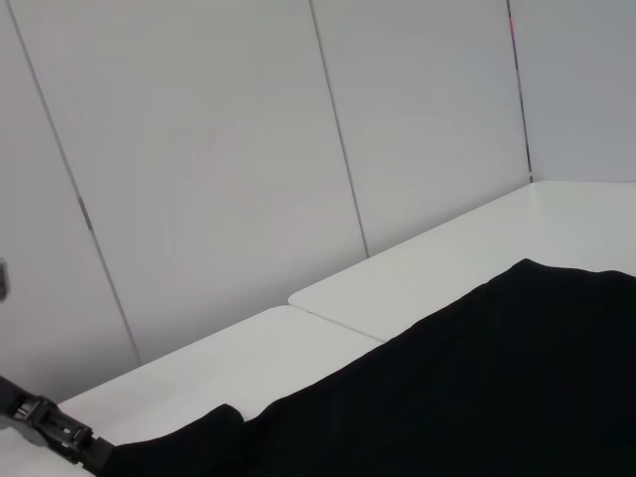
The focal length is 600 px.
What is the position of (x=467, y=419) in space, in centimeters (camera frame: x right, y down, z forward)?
(12.2, 15.2, 51.2)

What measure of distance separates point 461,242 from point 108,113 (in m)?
0.540

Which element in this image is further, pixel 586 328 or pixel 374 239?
pixel 374 239

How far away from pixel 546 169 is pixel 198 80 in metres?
0.653

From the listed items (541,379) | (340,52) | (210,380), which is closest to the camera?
(541,379)

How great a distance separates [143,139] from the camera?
80.2 centimetres

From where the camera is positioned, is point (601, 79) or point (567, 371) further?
point (601, 79)

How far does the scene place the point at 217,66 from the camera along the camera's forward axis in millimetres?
831

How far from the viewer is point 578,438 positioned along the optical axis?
0.457m

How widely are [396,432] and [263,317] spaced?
36.5 cm

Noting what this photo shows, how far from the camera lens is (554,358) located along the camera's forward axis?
1.869 feet

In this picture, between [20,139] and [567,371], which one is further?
[20,139]

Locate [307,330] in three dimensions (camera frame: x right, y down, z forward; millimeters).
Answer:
(-20, 115, 767)

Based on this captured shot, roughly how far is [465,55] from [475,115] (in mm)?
104

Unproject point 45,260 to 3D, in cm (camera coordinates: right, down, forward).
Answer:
(-35.1, 2.6, 76.6)

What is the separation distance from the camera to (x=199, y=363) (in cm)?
75.5

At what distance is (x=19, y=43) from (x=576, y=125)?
2.771ft

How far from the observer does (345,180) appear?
3.143ft

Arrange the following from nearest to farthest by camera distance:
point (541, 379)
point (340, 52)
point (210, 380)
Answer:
point (541, 379) < point (210, 380) < point (340, 52)

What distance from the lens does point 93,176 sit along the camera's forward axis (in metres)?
0.780

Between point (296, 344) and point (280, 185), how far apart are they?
272 mm

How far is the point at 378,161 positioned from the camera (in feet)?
3.217

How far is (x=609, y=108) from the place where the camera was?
3.161ft
